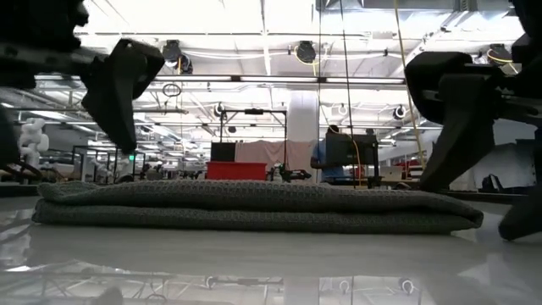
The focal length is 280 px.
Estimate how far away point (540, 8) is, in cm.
13.9
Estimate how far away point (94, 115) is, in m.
0.207
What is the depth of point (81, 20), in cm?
19.5
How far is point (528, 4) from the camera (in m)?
0.140
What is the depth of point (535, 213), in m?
0.121
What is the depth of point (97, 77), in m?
0.208
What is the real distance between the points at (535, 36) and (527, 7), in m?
0.022
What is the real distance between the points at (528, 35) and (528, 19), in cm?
1.2
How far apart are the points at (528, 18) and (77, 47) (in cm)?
28.5
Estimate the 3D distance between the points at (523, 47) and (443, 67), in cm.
4.1
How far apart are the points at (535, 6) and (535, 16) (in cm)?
0.7
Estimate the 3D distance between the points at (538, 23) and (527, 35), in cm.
1.1
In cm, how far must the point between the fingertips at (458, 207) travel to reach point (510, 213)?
2.3
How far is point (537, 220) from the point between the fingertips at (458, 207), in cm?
3.0
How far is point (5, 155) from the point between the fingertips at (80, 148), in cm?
3.3
